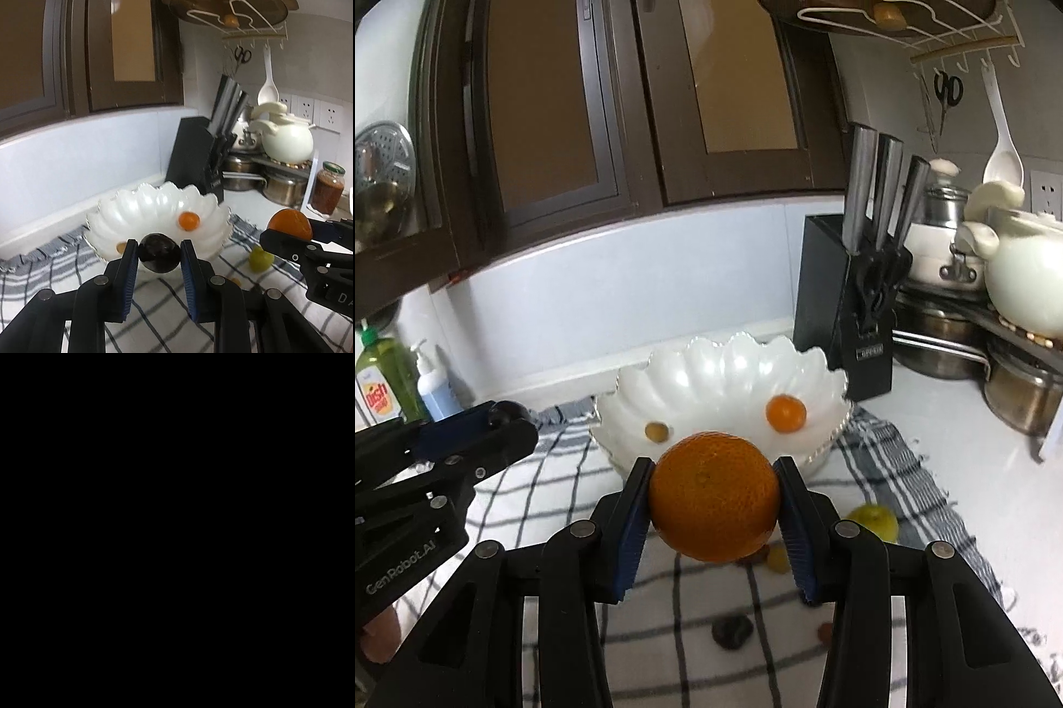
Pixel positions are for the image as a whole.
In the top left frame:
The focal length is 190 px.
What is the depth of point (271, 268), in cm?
29.5
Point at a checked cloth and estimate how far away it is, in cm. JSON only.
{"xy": [161, 333], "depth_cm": 21.6}
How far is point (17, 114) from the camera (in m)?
0.367
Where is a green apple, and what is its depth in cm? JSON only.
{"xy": [261, 260], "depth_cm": 27.7}
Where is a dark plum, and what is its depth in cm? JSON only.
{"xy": [158, 254], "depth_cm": 11.1}
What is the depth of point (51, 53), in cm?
35.2
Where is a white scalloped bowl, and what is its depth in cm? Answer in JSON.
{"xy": [143, 206], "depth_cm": 46.6}
